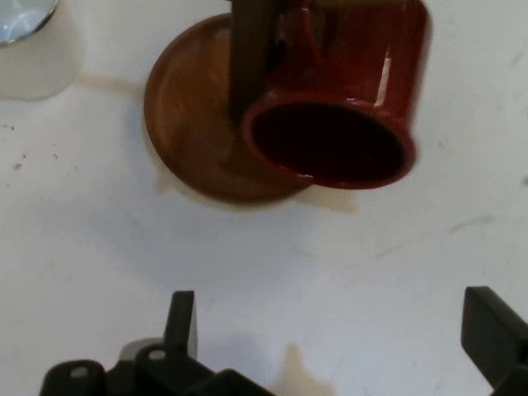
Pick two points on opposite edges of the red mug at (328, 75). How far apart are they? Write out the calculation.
Actual size ≈ 7.8 cm
Endpoints: (274, 65), (418, 93)
Size in pixels = sqrt((418 - 274)^2 + (93 - 65)^2) = 147 px
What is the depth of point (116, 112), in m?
0.453
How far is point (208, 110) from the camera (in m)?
0.435
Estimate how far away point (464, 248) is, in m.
0.409
